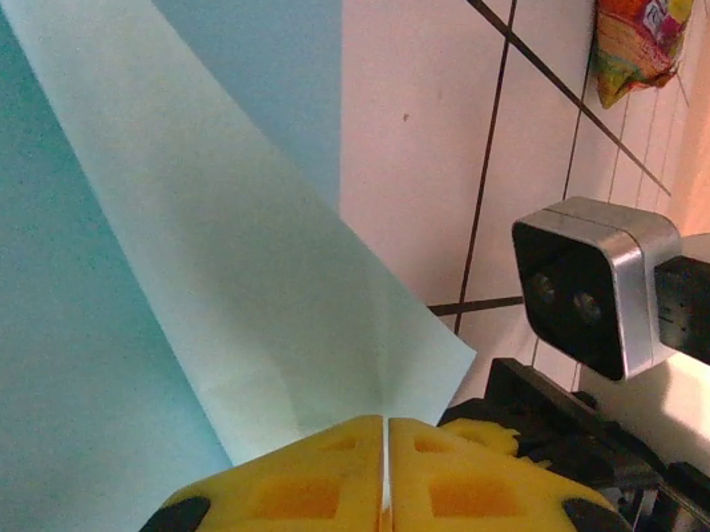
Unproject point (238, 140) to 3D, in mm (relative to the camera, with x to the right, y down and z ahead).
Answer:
(-21, -23, 97)

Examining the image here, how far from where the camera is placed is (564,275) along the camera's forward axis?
0.463ft

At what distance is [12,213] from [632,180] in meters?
0.42

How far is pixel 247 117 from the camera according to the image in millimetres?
102

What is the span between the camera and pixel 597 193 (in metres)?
0.32

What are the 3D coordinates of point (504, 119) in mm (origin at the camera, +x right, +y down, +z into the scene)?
(56, -55, 194)

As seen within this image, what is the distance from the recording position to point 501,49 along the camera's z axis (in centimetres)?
18.1

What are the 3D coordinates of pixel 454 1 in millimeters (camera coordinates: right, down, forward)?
(29, -78, 151)

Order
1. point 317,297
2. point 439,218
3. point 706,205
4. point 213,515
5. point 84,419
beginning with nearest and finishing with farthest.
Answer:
1. point 213,515
2. point 84,419
3. point 317,297
4. point 439,218
5. point 706,205

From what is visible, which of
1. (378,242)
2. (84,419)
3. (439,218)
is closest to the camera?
(84,419)

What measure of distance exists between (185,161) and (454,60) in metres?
0.10

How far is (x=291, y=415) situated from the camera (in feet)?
0.37

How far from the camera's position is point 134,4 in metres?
0.08

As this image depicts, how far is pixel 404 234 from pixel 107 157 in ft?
0.30

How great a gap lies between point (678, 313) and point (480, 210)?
8.3 cm

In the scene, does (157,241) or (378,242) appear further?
(378,242)

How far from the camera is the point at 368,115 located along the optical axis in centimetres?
13.1

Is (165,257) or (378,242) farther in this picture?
(378,242)

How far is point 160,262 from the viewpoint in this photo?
9.3 centimetres

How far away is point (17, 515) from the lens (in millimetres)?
84

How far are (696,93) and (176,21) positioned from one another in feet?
2.21

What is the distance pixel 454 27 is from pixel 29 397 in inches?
5.53

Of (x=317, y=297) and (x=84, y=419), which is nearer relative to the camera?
(x=84, y=419)
